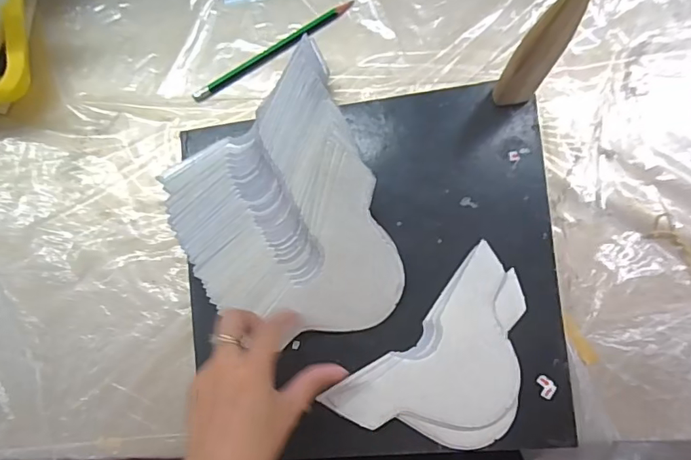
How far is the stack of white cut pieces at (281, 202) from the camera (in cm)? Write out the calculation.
Edges: (284, 68), (390, 314)
Physical size ≈ 21.3 cm
Apparent size = √((390 - 284)² + (314 - 68)²) = 268 px
Focal length ≈ 480 px
Depth = focal length · physical size / apparent size = 480 · 21.3 / 268 = 38.1 cm
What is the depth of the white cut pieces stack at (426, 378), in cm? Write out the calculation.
Edges: (354, 422), (514, 269)
Physical size ≈ 17.7 cm
Apparent size = √((514 - 354)² + (422 - 269)²) = 221 px
Depth = focal length · physical size / apparent size = 480 · 17.7 / 221 = 38.4 cm
